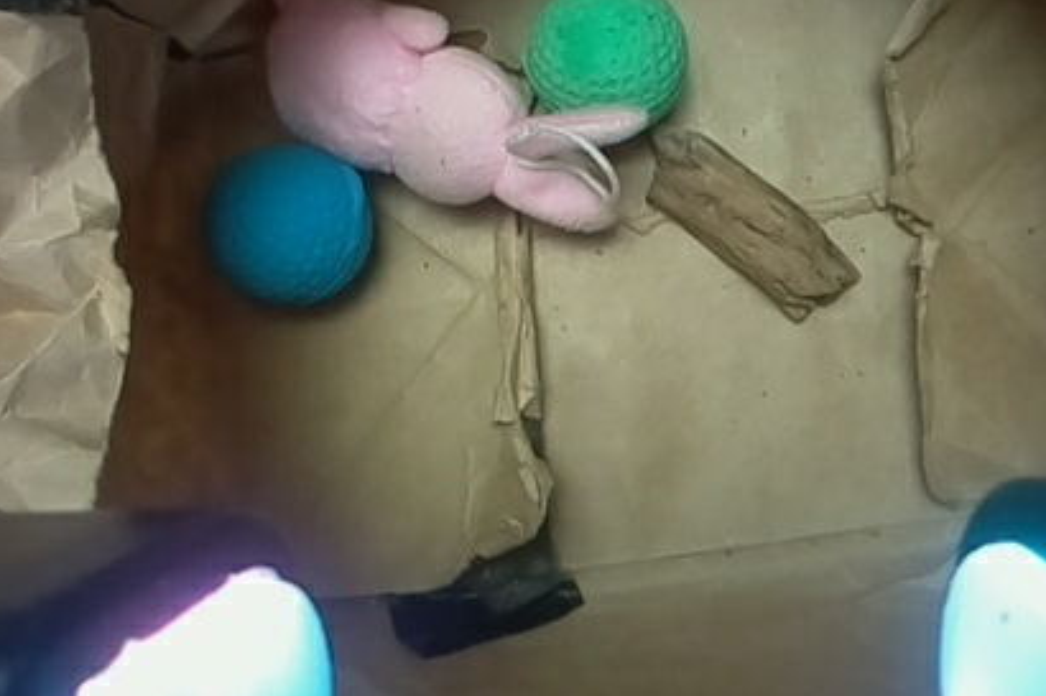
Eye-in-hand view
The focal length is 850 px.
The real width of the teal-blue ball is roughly 3.9 cm.
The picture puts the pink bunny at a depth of 19.2 cm.
